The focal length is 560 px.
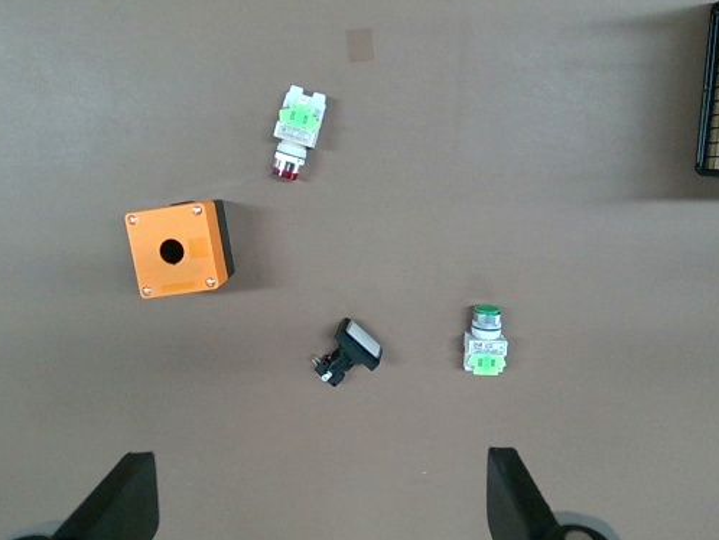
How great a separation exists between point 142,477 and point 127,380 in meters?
0.48

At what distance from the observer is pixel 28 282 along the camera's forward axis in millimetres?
561

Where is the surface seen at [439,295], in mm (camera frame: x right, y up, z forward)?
(79, -25, 557)

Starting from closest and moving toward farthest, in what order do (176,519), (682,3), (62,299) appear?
(682,3), (62,299), (176,519)

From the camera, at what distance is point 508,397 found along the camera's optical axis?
1.891ft

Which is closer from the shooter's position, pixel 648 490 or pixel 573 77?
pixel 573 77

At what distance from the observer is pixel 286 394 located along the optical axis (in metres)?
0.58

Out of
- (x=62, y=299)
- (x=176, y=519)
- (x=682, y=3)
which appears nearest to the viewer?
(x=682, y=3)

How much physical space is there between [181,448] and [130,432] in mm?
55

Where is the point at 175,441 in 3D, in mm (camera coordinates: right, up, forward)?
(-193, -179, 592)

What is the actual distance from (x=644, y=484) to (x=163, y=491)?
0.51m

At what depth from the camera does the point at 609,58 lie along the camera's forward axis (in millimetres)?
511

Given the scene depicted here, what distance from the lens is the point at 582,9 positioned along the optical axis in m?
0.50

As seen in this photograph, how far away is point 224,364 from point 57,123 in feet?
0.94

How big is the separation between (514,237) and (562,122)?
0.386 feet

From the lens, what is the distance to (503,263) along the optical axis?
550 millimetres

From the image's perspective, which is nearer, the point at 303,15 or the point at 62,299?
the point at 303,15

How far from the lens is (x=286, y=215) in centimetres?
54.5

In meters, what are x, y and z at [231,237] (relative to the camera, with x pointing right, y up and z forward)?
(-0.126, 0.032, 0.550)

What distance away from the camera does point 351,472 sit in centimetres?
59.5

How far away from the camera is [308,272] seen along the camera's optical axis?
0.56 m

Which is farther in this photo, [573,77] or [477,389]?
[477,389]

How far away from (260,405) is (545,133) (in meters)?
0.39
